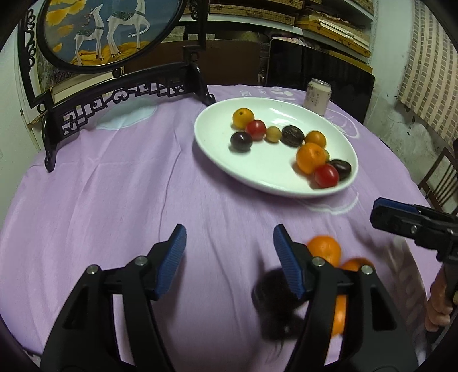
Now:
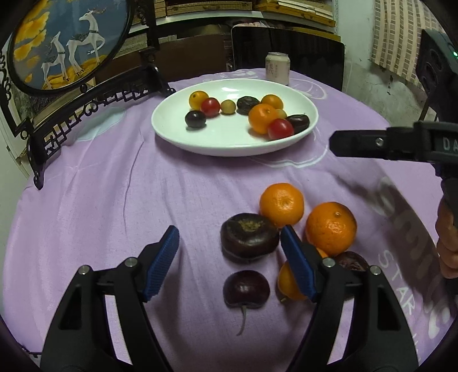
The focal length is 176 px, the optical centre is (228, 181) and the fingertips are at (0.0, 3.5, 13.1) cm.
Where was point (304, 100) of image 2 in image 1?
[346, 143]
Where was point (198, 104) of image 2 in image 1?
[243, 123]
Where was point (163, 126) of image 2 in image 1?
[205, 140]
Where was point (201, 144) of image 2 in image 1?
[247, 175]
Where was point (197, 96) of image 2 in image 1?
[244, 114]
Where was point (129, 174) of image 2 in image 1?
[165, 190]
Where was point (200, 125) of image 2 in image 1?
[245, 149]
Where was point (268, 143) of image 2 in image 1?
[317, 190]
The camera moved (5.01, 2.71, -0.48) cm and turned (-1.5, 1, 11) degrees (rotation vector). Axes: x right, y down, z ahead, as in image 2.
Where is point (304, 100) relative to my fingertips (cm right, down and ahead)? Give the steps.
Same point in image 1: (346, 143)
Lens distortion: too large to triangulate
Depth by eye ≈ 25.9 cm
Right of the camera ≈ 13.1 cm
Down from the camera ≈ -14.1 cm
Offset = (right, down, depth) − fingertips = (13.1, -14.1, 25.9) − (0.0, 3.5, 13.1) = (13.1, -17.6, 12.8) cm
Between the fingers? no
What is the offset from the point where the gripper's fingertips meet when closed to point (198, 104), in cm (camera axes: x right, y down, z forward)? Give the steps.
Same point in image 1: (243, 123)
Lens distortion: too large to triangulate
Depth by eye ≈ 27.0 cm
Right of the camera ≈ -5.1 cm
Down from the camera ≈ -12.9 cm
Offset = (right, down, depth) − fingertips = (-5.1, -12.9, 27.0) − (0.0, 3.5, 13.1) = (-5.1, -16.4, 13.9) cm
Between the fingers? no
